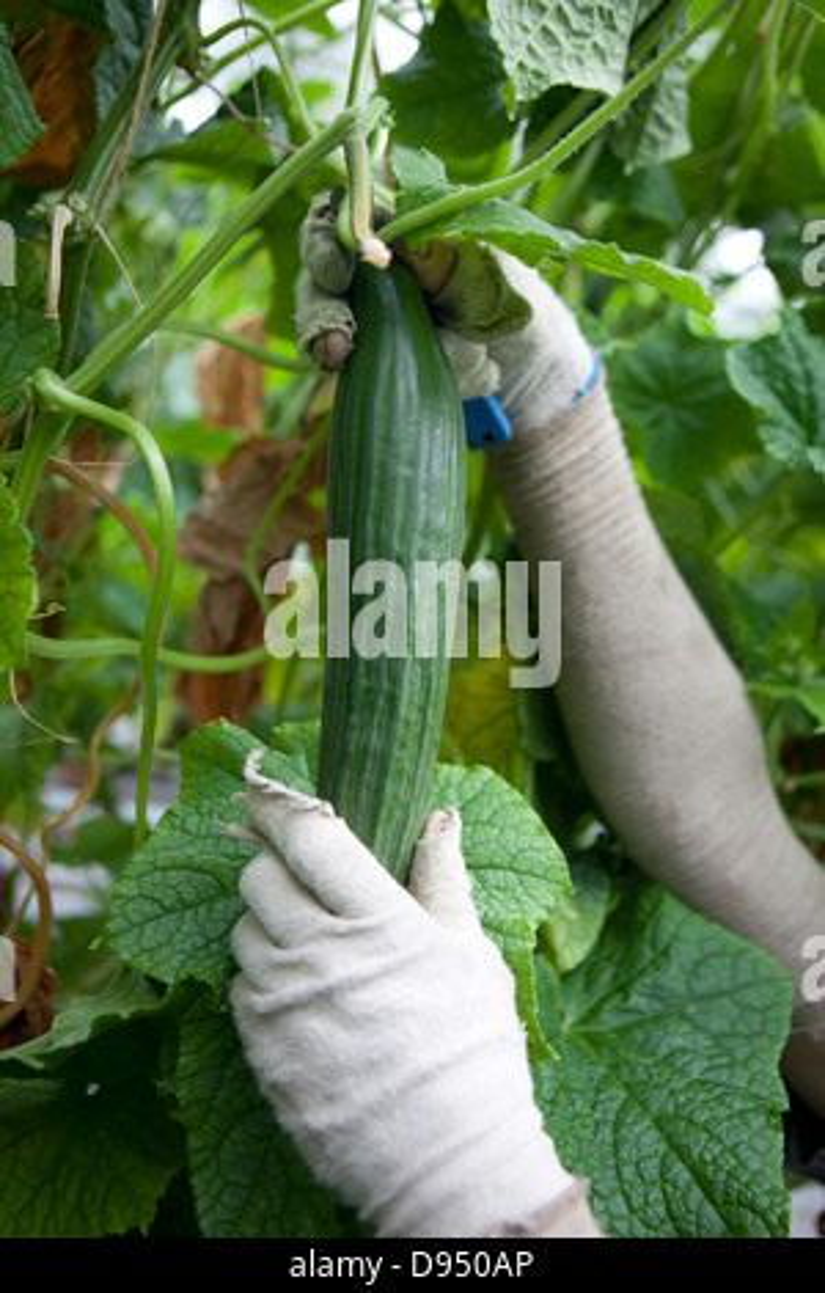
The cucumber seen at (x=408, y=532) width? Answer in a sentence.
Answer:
The true width of the cucumber seen at (x=408, y=532) is 5.6 centimeters.
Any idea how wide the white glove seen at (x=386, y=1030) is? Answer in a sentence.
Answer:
Width-wise, the white glove seen at (x=386, y=1030) comes in at 11.2 centimeters.
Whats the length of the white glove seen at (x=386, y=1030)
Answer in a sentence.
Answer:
The longest visible dimension of the white glove seen at (x=386, y=1030) is 21.8 centimeters.
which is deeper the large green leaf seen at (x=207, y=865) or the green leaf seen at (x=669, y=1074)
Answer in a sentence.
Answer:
Between the large green leaf seen at (x=207, y=865) and the green leaf seen at (x=669, y=1074), the more distant from the lens is the green leaf.
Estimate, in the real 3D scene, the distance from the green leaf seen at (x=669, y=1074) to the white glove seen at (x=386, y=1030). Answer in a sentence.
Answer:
The 3D distance between the green leaf seen at (x=669, y=1074) and the white glove seen at (x=386, y=1030) comes to 28.9 centimeters.
